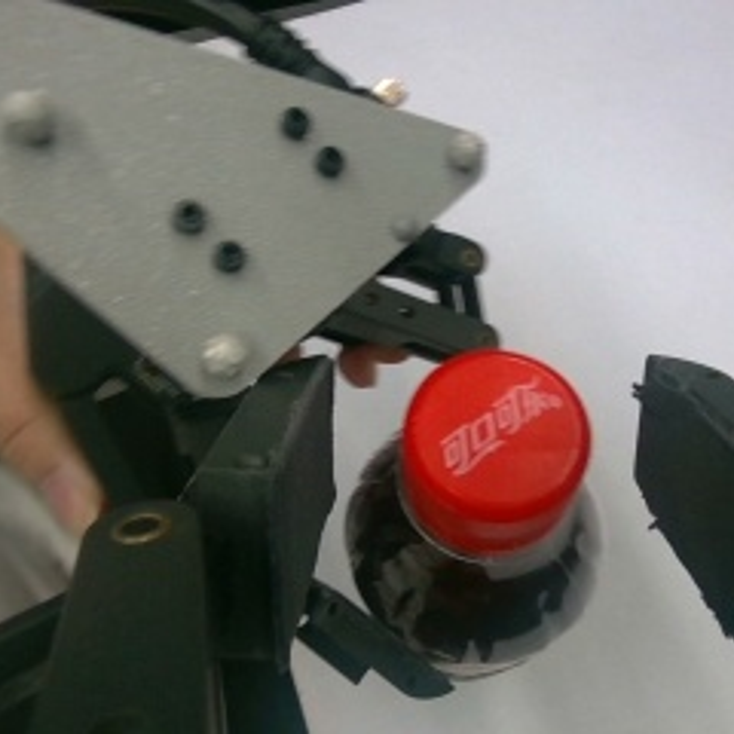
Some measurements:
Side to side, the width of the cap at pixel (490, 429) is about 2.4 cm.
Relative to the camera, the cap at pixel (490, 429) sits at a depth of 8.9 cm.
